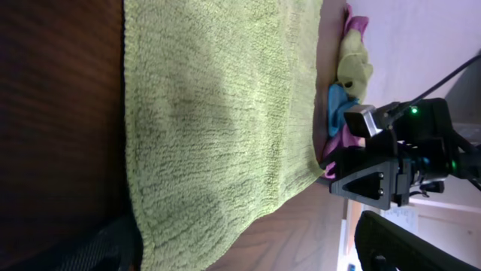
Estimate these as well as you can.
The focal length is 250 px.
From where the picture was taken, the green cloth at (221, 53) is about 5.5 in away.
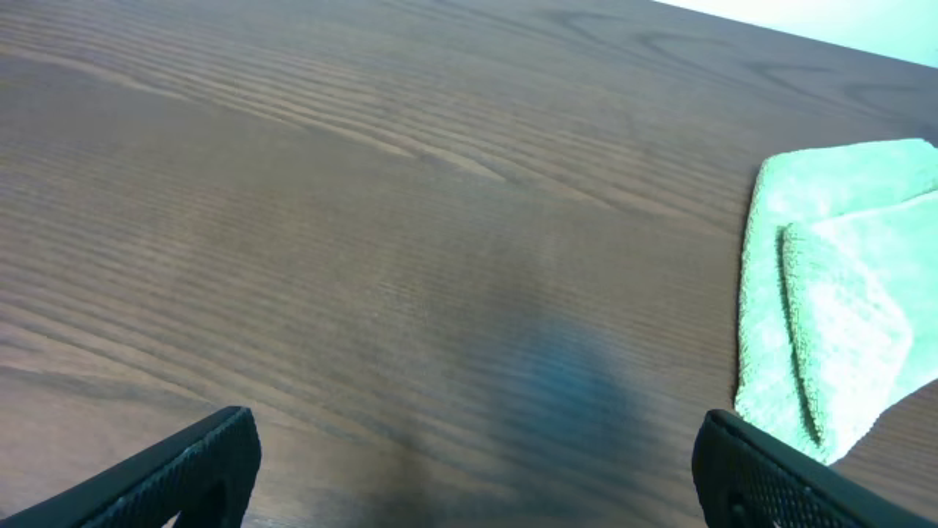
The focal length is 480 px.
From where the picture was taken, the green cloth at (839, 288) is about 11.3 in away.
